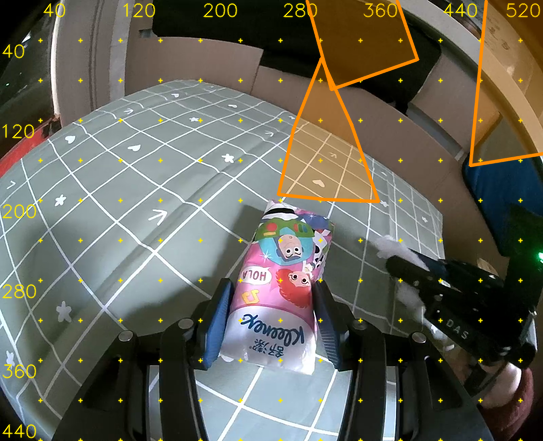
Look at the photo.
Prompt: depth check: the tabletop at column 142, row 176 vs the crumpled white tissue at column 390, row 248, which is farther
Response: the crumpled white tissue

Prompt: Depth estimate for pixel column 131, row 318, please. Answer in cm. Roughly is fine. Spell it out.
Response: nine centimetres

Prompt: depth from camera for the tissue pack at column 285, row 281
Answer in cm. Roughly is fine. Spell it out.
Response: eleven centimetres

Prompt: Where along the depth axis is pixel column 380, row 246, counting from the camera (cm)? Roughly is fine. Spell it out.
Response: twenty centimetres

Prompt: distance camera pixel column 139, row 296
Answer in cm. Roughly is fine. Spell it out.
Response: ten centimetres

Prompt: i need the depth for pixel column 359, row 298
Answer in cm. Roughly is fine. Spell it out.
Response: fifteen centimetres

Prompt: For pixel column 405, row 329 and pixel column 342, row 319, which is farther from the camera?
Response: pixel column 405, row 329

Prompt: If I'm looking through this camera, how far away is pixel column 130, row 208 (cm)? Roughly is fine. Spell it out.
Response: thirteen centimetres

